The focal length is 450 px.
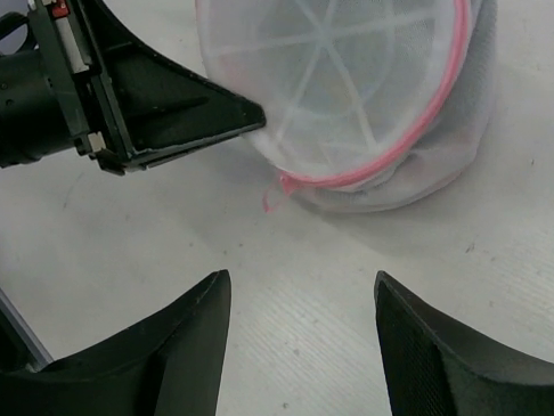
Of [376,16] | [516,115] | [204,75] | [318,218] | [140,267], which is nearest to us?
[376,16]

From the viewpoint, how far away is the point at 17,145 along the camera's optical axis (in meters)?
0.248

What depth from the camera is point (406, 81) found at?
22.3 cm

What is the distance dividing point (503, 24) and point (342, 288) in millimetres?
218

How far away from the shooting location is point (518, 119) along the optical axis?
0.924 ft

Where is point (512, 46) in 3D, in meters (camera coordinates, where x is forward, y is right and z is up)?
(0.298, 0.162, 0.111)

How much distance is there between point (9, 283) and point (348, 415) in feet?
1.308

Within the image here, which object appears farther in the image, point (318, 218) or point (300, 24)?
point (318, 218)

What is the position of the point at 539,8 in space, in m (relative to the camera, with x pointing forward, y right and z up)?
(0.297, 0.180, 0.137)

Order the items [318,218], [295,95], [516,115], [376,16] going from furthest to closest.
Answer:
1. [318,218]
2. [516,115]
3. [295,95]
4. [376,16]

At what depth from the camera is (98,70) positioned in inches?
9.14

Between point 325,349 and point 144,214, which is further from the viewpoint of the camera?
point 144,214

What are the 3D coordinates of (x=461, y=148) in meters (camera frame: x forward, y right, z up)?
(0.242, 0.102, 0.033)

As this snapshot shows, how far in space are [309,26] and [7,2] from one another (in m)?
0.580

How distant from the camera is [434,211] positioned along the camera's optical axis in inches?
11.46

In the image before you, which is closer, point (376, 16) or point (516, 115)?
point (376, 16)

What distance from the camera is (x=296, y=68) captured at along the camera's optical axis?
0.830 ft

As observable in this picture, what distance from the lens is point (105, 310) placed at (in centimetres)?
41.3

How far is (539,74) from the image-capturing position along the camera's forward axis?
0.283 meters

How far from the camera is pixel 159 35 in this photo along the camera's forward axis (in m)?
0.497

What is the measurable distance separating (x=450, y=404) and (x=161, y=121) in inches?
8.81

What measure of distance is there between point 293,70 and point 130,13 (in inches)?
14.54

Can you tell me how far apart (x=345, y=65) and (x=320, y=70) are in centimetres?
1.5
